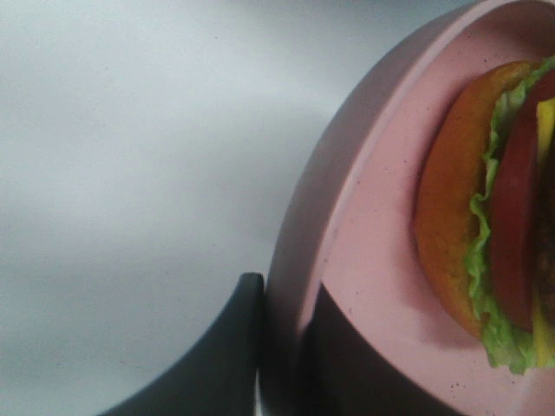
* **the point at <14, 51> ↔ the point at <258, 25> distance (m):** 0.13
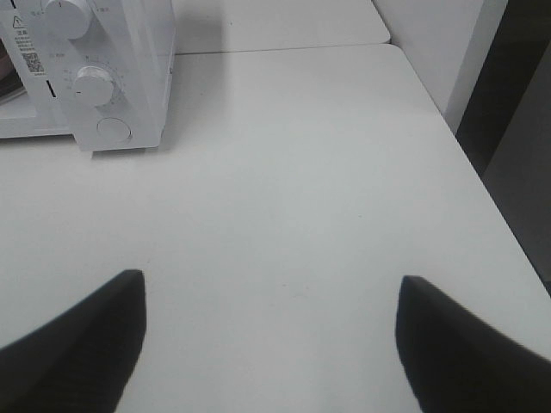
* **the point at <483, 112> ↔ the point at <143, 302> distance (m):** 1.35
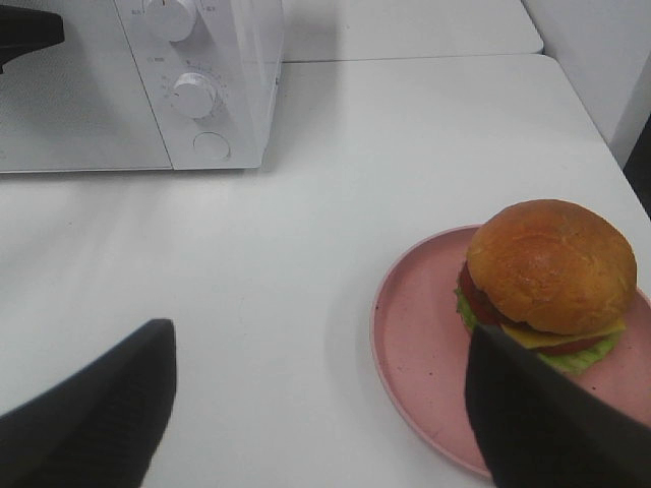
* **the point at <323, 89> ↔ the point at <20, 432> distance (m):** 0.60
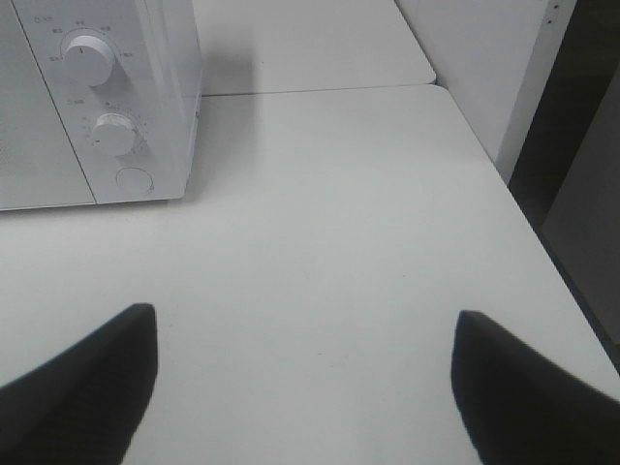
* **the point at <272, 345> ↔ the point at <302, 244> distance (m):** 0.12
